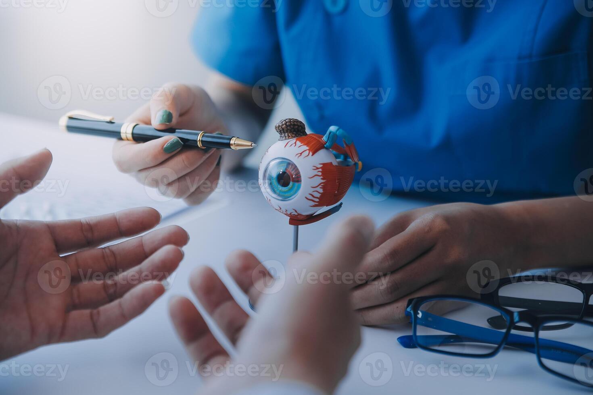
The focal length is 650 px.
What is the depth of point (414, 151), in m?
0.49
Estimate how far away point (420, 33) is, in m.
0.47
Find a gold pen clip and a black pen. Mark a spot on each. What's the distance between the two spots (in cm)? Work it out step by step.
Gold pen clip: pixel (83, 117), depth ~ 47.6 cm
Black pen: pixel (145, 131), depth ~ 45.2 cm
Offset in the image plane ~ 5.3 cm
Depth offset = 47.6 - 45.2 = 2.4 cm
Straight-line distance = sqrt(offset in the image plane**2 + depth offset**2) = sqrt(5.3**2 + 2.4**2) = 5.8 cm
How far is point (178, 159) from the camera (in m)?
0.45
